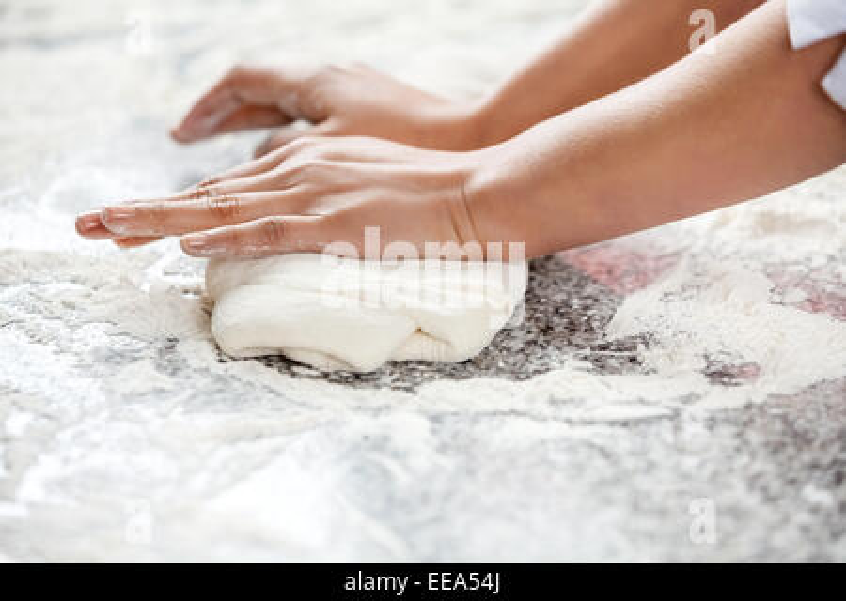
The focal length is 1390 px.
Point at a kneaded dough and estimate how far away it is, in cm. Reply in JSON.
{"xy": [360, 307], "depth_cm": 63.6}
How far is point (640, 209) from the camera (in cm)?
65.0
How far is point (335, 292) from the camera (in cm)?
64.0
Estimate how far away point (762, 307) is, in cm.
67.7
